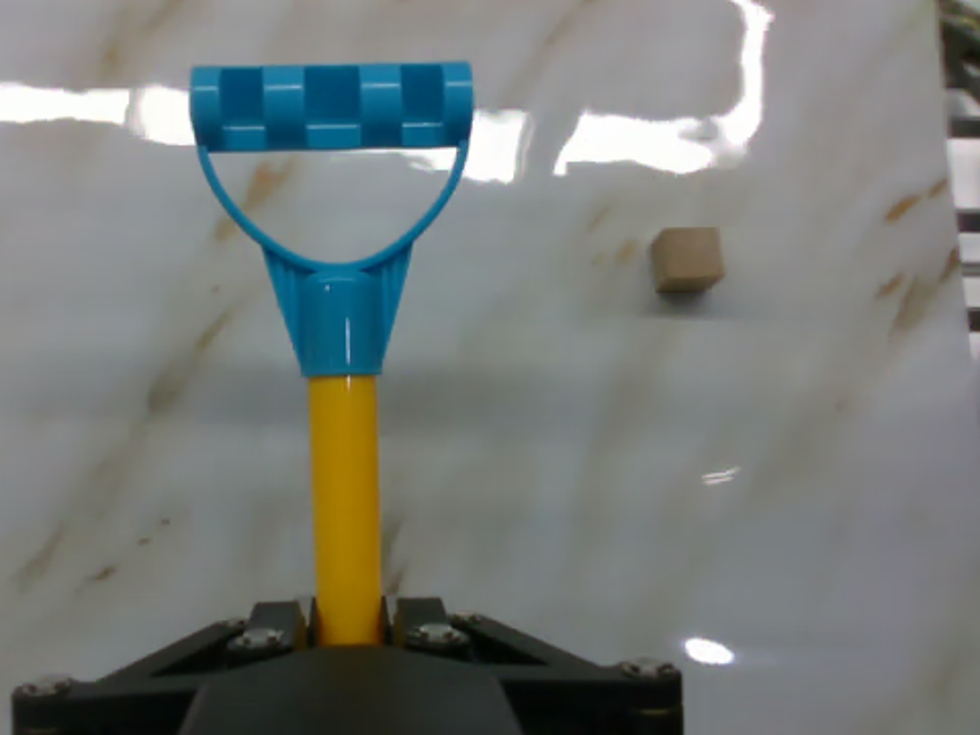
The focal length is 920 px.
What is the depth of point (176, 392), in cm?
34.2
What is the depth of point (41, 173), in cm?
36.1
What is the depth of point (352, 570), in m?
0.155
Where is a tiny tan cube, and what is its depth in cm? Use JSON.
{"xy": [688, 246], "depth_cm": 33.5}
